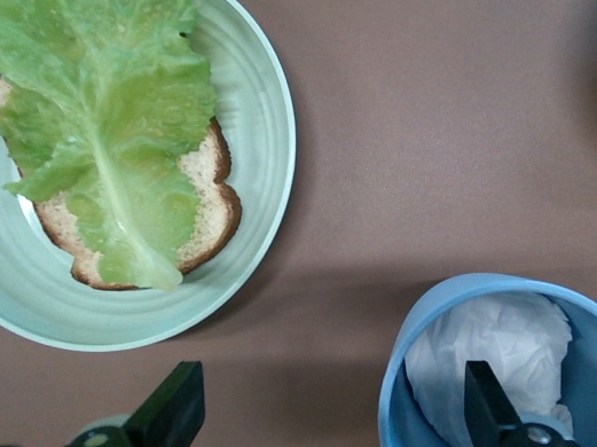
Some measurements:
Prompt: Would a move to the left bring the gripper in line with the plate at (40, 302)? Answer yes or no.
Response: Yes.

Prompt: How much reach is still needed along the approach axis to get level with the plate at (40, 302)?
Response: ~6.4 cm.

Prompt: vertical offset, wrist-cam image, gripper line to the plate at (40, 302)
Response: Up: 0.6 cm.

